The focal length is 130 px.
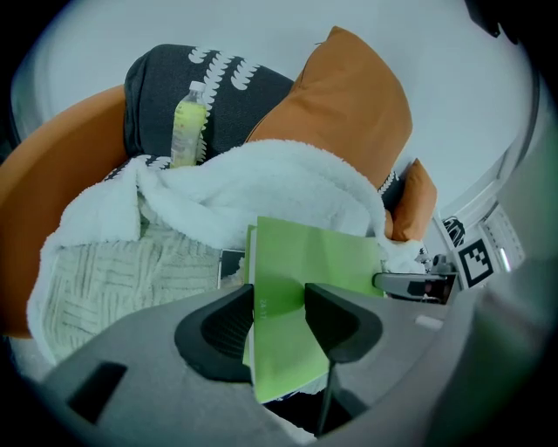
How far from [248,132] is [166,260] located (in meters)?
0.329

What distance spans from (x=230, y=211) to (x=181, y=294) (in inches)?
5.32

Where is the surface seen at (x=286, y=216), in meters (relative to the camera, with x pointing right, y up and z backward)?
(0.012, 0.008, -0.220)

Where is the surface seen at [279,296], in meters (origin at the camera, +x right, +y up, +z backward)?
(0.000, -0.057, -0.094)

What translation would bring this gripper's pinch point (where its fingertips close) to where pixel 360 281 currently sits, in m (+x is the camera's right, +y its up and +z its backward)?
(0.088, -0.017, -0.023)

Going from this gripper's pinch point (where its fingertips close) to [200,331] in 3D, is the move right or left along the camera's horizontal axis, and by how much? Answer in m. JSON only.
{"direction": "left", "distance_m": 0.039}

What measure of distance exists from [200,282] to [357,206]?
0.982 ft

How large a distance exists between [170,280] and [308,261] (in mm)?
178

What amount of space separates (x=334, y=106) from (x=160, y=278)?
372 mm

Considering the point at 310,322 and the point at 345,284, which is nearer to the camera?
the point at 310,322

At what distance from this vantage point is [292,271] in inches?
3.99

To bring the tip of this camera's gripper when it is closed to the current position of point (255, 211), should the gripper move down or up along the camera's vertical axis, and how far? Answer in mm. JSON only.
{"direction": "up", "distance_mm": 70}

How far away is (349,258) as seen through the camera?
0.133 meters

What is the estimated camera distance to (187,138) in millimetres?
209

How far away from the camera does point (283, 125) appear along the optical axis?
201 millimetres

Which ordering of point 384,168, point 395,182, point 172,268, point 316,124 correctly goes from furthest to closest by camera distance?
1. point 395,182
2. point 384,168
3. point 316,124
4. point 172,268

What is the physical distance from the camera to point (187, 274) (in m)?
0.152

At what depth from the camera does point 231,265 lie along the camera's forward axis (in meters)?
0.160

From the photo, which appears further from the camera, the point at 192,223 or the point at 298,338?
the point at 192,223

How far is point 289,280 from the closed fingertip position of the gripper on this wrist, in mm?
13

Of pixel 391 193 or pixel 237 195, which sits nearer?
pixel 237 195

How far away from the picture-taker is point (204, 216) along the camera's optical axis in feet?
0.561

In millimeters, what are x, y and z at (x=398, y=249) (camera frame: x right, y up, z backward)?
(521, -119, -453)

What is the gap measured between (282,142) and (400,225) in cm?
70.5

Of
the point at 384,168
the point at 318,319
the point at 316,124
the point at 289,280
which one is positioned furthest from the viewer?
the point at 384,168

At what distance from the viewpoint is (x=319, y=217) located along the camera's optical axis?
0.233 m

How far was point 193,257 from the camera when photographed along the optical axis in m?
0.164
